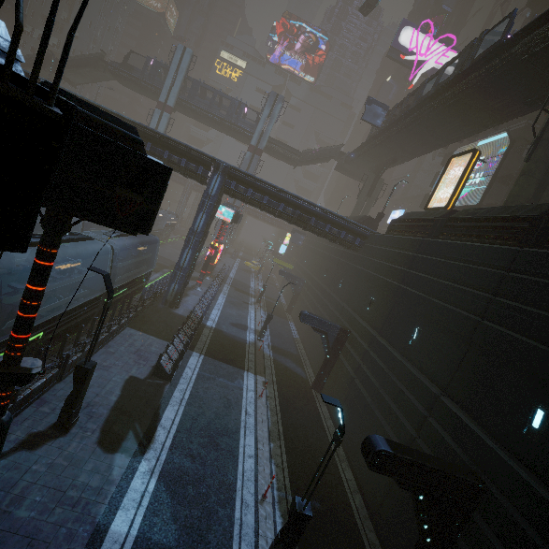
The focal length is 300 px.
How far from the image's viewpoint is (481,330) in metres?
10.7

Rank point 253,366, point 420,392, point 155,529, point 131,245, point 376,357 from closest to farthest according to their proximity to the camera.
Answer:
point 155,529 → point 420,392 → point 376,357 → point 253,366 → point 131,245

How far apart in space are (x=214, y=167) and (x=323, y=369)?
54.6 ft

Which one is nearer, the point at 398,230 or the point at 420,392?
the point at 420,392

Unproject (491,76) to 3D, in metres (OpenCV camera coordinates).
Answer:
(13.57, -12.42, 18.83)

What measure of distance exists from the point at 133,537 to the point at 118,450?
293cm

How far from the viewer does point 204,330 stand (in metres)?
22.7

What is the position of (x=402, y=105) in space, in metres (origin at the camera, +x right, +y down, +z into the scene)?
(13.29, -17.59, 31.16)

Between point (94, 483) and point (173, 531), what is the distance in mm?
2738

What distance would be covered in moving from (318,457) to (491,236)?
41.7ft

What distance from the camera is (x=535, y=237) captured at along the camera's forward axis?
1062 cm

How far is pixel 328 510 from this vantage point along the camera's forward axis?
11.7 m

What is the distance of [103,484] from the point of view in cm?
899

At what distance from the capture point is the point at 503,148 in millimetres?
29105

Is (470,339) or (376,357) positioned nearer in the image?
(470,339)

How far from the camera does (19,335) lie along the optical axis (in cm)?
505

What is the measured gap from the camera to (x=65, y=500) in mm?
8186

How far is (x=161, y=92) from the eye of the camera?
42.3 metres

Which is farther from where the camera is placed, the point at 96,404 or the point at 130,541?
the point at 96,404

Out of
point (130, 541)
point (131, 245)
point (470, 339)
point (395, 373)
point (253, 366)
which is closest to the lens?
point (130, 541)

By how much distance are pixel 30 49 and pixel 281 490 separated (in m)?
87.3

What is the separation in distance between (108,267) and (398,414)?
1619 cm

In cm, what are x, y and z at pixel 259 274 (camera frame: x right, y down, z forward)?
(-296, -6, 5907)
